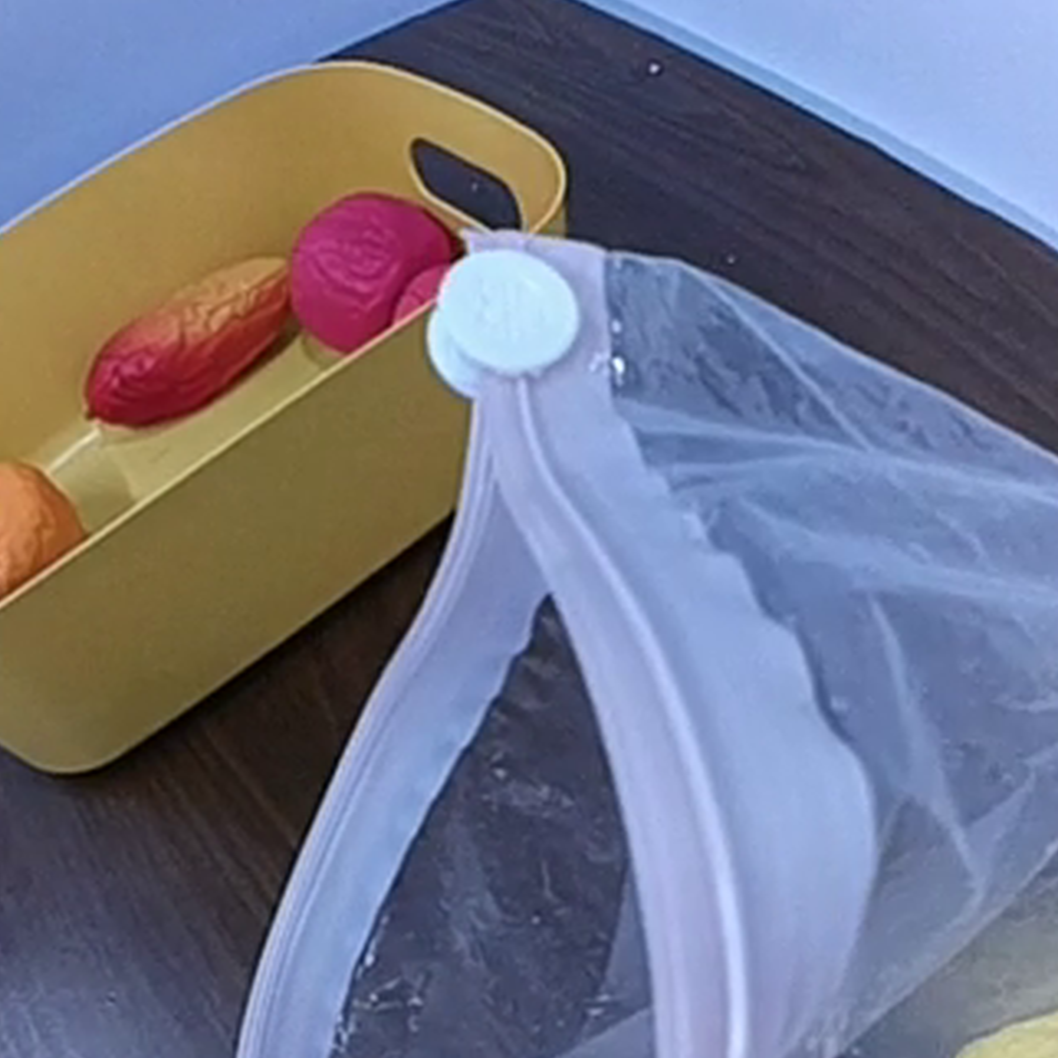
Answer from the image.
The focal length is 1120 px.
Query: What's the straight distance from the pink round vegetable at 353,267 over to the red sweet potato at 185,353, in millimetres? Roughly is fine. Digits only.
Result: 89
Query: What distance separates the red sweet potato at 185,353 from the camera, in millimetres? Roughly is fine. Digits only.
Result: 477
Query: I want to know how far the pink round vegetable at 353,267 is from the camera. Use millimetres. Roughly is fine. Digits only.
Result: 453
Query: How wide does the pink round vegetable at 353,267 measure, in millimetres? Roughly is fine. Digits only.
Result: 71
